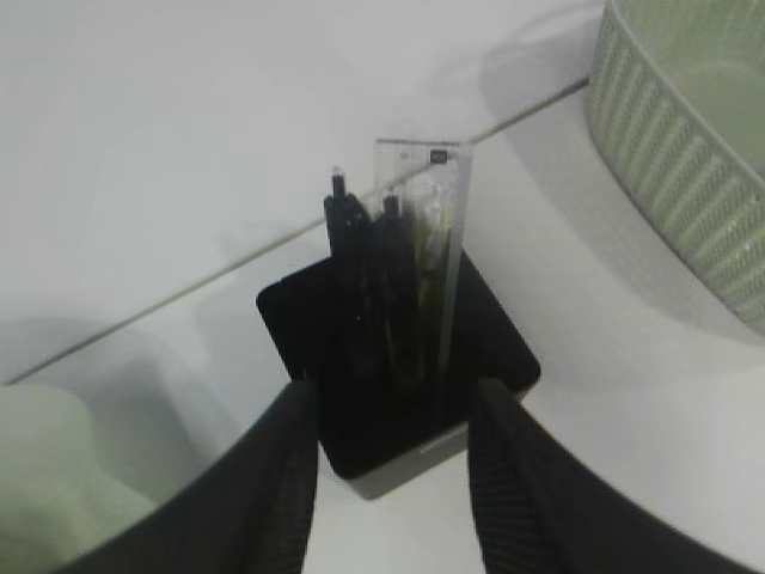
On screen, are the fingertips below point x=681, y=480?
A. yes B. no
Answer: B
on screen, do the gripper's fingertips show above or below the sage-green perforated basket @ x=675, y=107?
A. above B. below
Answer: B
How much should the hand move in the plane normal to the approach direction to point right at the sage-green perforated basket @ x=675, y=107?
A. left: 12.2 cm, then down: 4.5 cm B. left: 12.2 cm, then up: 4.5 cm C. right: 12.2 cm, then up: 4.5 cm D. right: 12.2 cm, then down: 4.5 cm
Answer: C
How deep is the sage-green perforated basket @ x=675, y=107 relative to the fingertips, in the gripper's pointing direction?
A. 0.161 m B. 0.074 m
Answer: A
